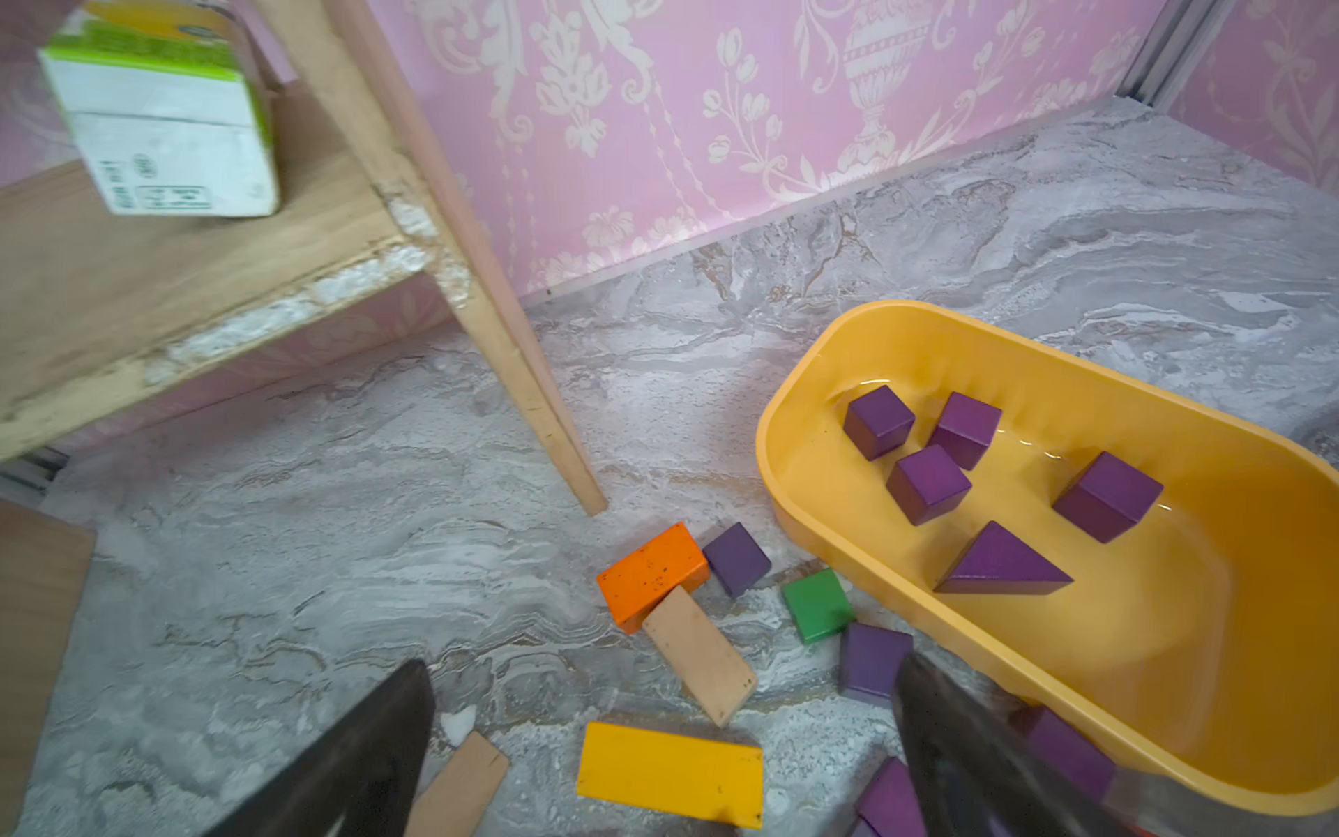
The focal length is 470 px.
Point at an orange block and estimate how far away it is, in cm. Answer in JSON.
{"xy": [653, 577], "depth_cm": 26.6}
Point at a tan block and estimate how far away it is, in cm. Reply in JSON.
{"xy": [699, 657], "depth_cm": 24.0}
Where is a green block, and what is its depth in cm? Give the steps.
Pixel: (817, 605)
Opposite edges: (792, 618), (845, 594)
Size in pixels = √((845 − 792)² + (618 − 594)²) = 58 px
True size ≈ 3.2 cm
Distance = focal length × true size / size in pixels = 470 × 3.2 / 58 = 25.9 cm
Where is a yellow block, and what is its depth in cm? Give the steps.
Pixel: (671, 772)
Opposite edges: (581, 759), (763, 789)
Size in pixels = √((763 − 581)² + (789 − 759)²) = 184 px
True size ≈ 8.9 cm
Distance = focal length × true size / size in pixels = 470 × 8.9 / 184 = 22.7 cm
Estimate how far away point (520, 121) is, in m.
0.374
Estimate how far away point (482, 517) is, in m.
0.338
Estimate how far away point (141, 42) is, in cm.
14.5
